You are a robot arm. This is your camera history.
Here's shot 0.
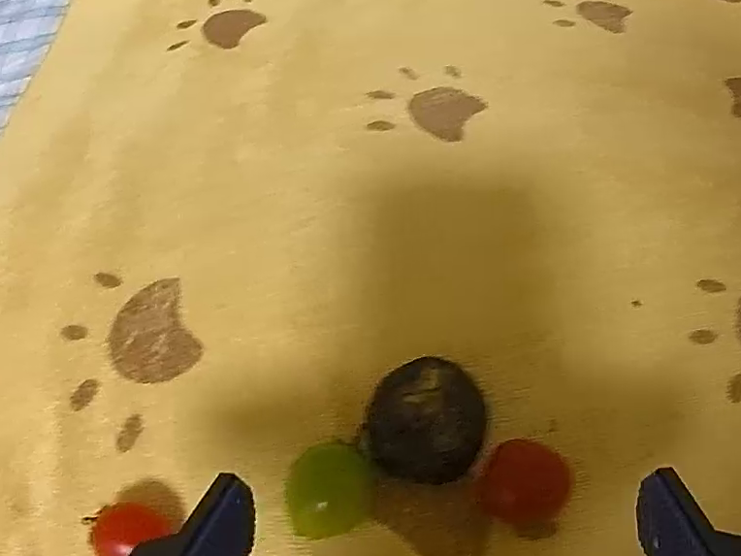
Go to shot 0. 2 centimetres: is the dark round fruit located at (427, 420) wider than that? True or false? true
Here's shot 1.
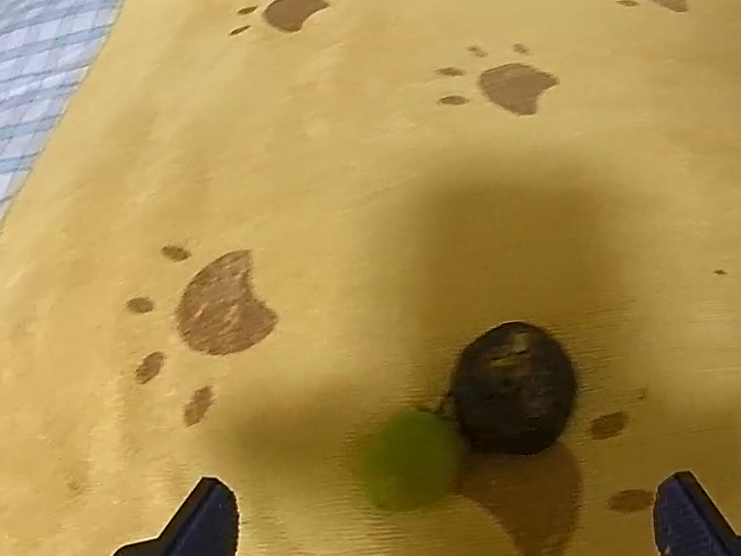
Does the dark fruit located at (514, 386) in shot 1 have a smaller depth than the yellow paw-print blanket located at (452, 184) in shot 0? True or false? true
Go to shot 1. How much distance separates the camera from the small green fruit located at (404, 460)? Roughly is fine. 16 centimetres
